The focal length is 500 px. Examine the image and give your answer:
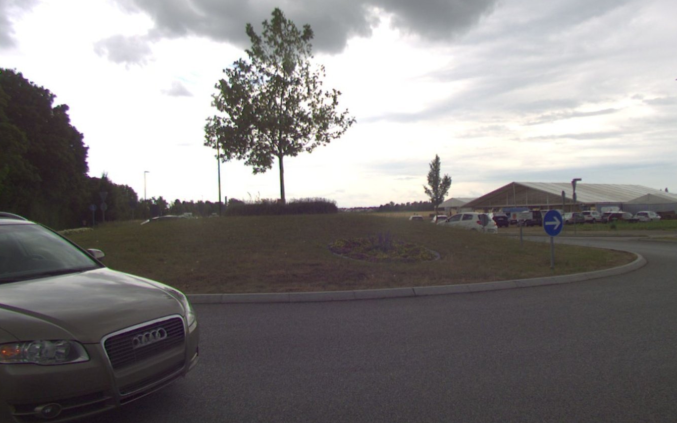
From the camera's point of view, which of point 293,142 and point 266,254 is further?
point 293,142

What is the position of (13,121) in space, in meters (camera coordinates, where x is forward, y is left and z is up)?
(43.49, 27.99, 7.56)

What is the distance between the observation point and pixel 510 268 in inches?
437

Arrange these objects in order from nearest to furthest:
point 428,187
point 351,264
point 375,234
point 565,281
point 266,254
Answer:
point 565,281
point 351,264
point 266,254
point 375,234
point 428,187

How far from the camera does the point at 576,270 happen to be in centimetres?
1079

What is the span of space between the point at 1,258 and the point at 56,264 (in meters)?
1.03

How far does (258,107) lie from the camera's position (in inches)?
727

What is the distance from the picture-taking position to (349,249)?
11920 millimetres

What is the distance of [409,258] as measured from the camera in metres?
11.3

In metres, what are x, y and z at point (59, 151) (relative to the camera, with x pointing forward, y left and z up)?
(45.51, 25.16, 5.28)

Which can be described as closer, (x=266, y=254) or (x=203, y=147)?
(x=266, y=254)

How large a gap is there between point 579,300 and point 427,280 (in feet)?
8.61

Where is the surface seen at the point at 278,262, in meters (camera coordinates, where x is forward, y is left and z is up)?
(10.37, 1.21, -1.02)

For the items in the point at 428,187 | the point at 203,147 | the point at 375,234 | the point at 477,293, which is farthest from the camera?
the point at 428,187

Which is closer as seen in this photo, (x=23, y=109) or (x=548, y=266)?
(x=548, y=266)

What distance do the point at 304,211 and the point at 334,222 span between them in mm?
2662

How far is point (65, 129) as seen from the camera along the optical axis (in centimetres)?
4830

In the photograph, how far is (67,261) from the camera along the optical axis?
4.61m

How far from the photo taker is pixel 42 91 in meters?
45.9

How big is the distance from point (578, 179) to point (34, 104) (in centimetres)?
4377

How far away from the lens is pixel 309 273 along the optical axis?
968cm

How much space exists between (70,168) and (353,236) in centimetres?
4362

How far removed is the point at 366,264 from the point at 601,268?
17.6ft
